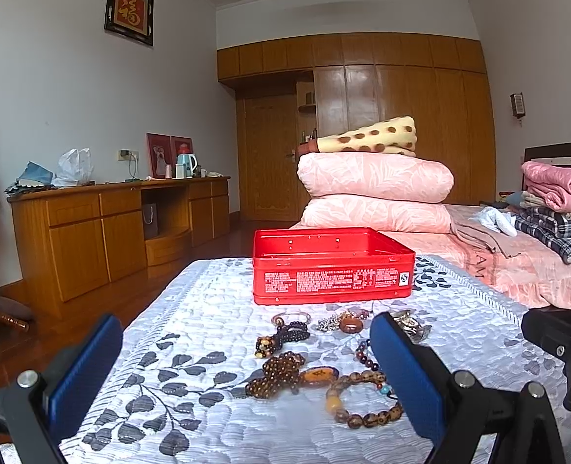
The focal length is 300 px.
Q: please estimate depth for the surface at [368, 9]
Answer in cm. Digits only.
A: 310
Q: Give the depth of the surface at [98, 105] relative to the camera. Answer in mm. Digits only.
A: 1907
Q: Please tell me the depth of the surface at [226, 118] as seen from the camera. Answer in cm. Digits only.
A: 413
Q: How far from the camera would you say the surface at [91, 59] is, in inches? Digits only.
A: 68
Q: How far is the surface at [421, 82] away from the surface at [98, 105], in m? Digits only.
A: 3.51
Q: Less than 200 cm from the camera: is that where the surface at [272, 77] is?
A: No.
